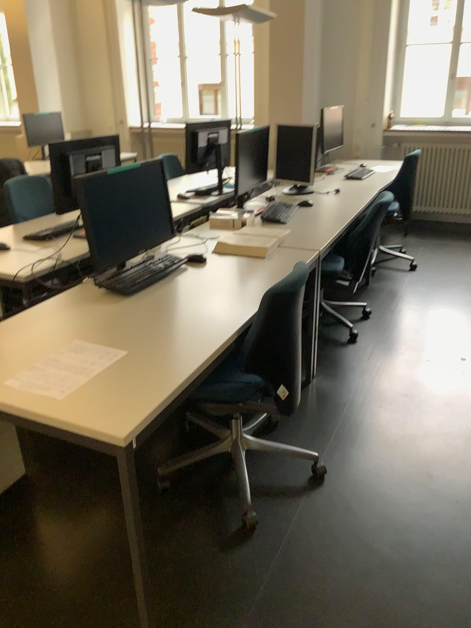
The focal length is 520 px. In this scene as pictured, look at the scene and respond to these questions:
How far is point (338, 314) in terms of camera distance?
3.60 meters

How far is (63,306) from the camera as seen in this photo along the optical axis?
2041 mm

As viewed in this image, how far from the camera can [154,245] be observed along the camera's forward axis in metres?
2.33

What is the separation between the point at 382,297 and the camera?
4051 mm

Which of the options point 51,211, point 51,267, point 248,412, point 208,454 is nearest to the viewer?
point 248,412

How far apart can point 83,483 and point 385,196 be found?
3.01m

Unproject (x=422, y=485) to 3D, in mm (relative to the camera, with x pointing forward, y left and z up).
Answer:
(2094, -751, -716)

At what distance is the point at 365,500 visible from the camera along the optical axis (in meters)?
2.03

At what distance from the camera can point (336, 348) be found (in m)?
3.23

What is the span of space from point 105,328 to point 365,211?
219 centimetres

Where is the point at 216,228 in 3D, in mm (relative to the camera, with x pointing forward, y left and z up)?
(3168, 113, 479)

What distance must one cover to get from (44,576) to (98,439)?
2.68ft

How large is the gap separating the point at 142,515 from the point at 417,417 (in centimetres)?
138

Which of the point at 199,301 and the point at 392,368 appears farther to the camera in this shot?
the point at 392,368

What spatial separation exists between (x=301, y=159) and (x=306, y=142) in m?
0.14

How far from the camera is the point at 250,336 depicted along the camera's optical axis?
5.84 feet

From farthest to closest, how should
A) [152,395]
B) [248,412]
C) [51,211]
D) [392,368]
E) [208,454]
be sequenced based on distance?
[51,211] > [392,368] > [208,454] > [248,412] > [152,395]

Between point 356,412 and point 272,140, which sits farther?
point 272,140

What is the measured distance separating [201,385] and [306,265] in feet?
2.51

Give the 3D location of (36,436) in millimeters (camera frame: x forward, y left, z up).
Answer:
(2283, 864, -566)

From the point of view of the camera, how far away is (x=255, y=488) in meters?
2.11

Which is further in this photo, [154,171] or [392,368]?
[392,368]

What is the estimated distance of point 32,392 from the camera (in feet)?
4.73
